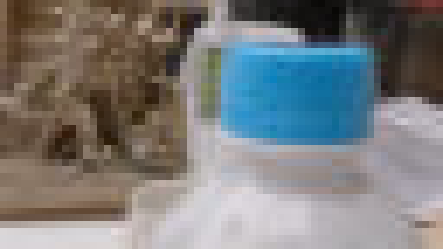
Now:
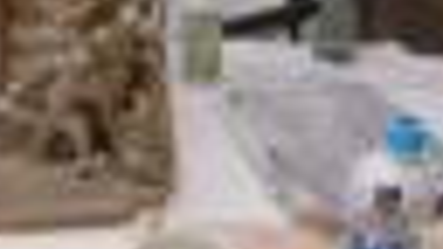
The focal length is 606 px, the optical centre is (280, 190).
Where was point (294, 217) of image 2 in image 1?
hidden
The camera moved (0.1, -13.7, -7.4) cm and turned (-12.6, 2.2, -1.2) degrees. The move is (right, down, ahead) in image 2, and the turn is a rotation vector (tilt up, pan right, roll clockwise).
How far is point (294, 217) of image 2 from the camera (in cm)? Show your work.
In image 1: hidden, so can't triangulate
Estimated depth ≈ 64.6 cm
